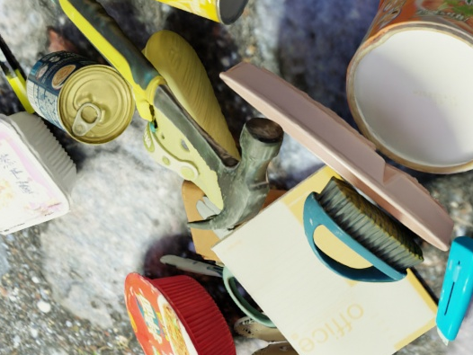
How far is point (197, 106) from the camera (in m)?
0.741
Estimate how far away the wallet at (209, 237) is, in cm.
87.8
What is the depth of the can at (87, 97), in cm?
80.8
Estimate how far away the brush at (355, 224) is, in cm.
75.8
